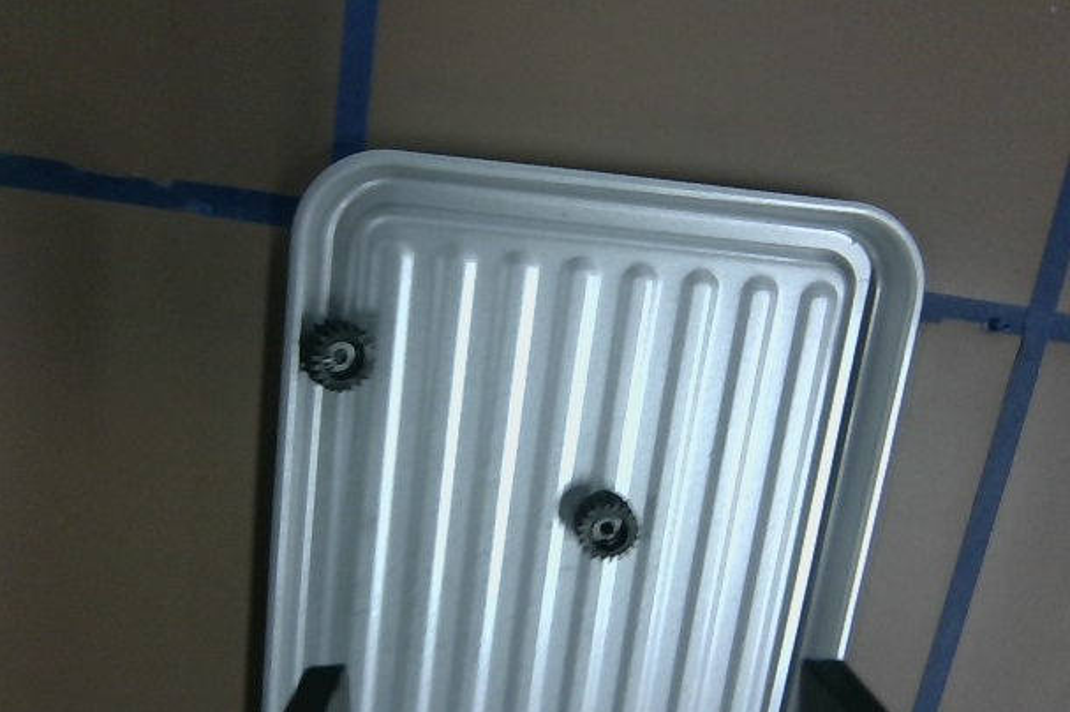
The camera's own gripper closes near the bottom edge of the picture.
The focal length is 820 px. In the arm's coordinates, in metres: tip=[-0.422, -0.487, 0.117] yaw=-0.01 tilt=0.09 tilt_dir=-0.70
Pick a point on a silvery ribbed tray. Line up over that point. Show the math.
Silvery ribbed tray: at (390, 208)
Where the gripper would land: (518, 499)
Gap right in the image ≈ -0.038 m
Gap up in the image ≈ 0.099 m
Image right, in the arm's axes = (cos(yaw), sin(yaw)) = (cos(-0.01), sin(-0.01)) = (1.000, -0.010)
Image up, in the arm's axes = (-sin(yaw), cos(yaw)) = (0.010, 1.000)
Move = gap right × image right + gap up × image up = -0.038 × (1.000, -0.010) + 0.099 × (0.010, 1.000) = (-0.037, 0.099) m
Goal = tip + move = (-0.422, -0.487) + (-0.037, 0.099) = (-0.459, -0.388) m
Length of the move = √((-0.037)² + 0.099²) = 0.106 m
Lined up already (within 0.02 m)? 0.106 ≥ 0.02, so no
